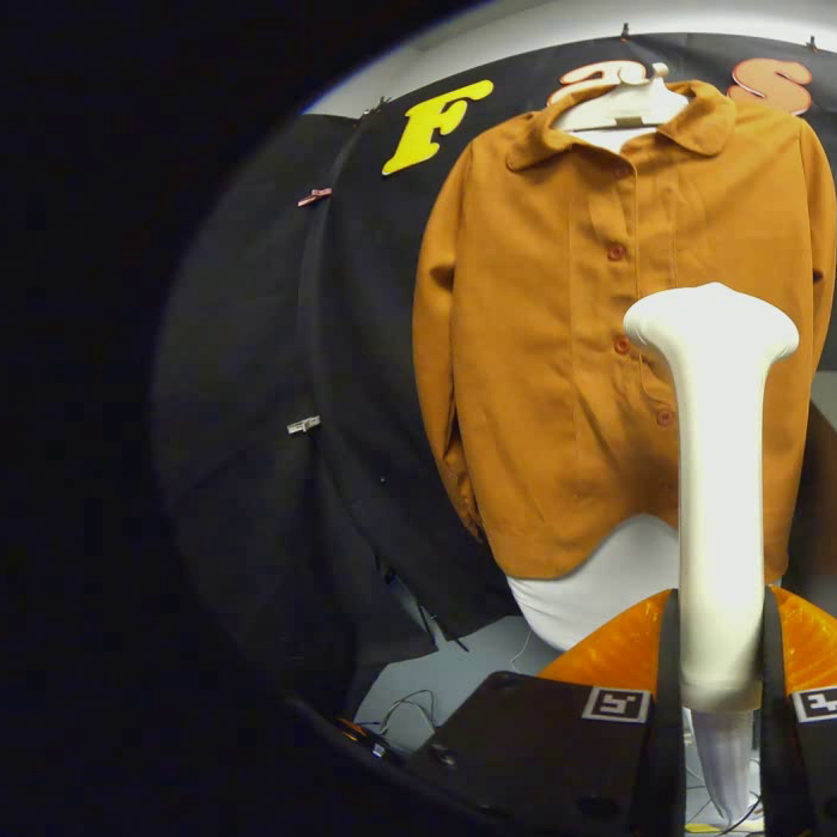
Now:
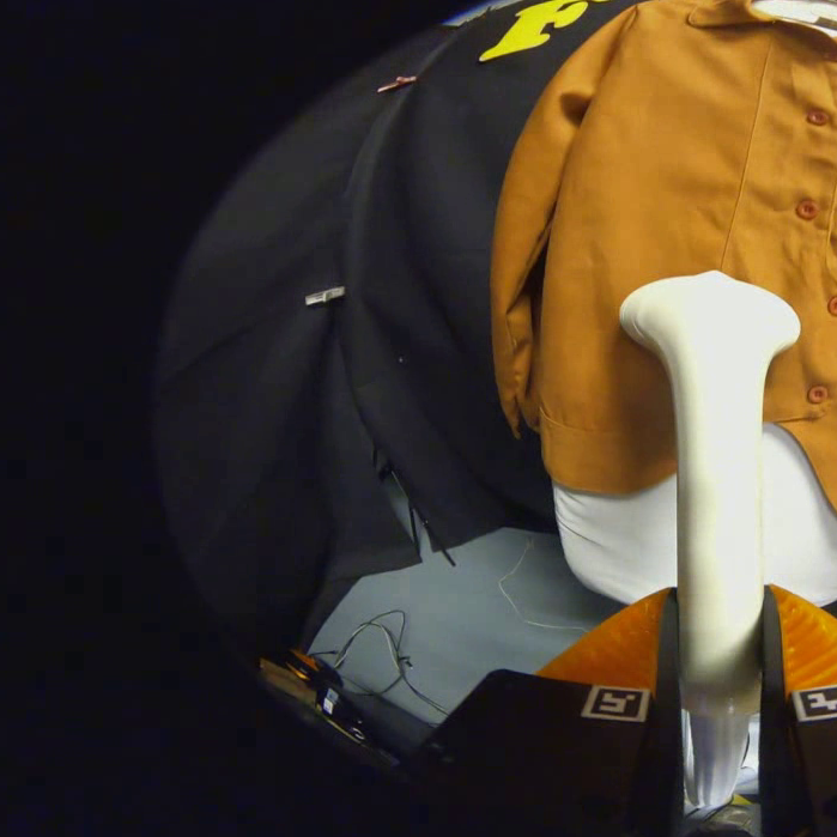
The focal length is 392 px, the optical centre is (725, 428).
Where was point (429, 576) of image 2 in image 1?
[447, 661]
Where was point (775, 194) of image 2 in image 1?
[596, 338]
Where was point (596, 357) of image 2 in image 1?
[508, 486]
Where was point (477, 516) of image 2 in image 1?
[480, 609]
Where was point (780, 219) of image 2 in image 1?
[604, 358]
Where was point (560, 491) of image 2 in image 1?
[512, 580]
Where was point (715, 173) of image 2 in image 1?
[550, 327]
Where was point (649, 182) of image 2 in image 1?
[507, 349]
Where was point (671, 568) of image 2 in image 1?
hidden
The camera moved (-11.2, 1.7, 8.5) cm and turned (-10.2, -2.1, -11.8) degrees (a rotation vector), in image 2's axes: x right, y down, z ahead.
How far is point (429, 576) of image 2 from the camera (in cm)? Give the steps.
In image 1: (447, 661)
Lens distortion: too large to triangulate
Depth ≈ 97.7 cm
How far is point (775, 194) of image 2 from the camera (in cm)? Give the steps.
In image 1: (596, 338)
Lens distortion: too large to triangulate
Depth ≈ 22.5 cm
